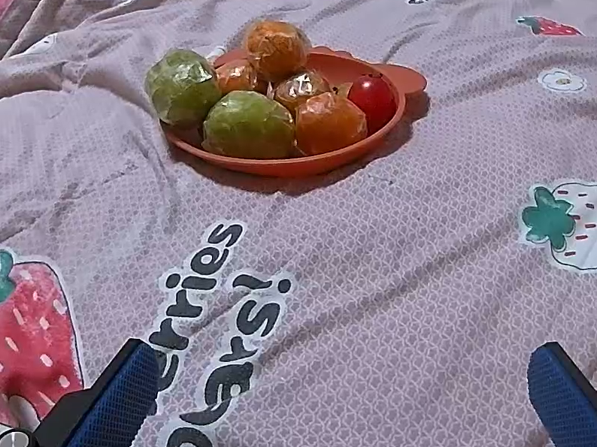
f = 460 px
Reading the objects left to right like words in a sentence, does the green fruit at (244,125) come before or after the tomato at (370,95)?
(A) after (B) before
(B) before
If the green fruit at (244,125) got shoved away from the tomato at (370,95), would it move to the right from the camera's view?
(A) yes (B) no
(B) no
